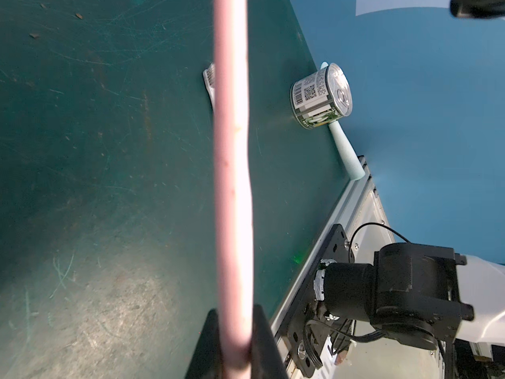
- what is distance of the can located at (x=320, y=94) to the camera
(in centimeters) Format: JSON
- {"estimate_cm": 37.1}
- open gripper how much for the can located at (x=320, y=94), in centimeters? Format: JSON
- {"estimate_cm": 8.6}
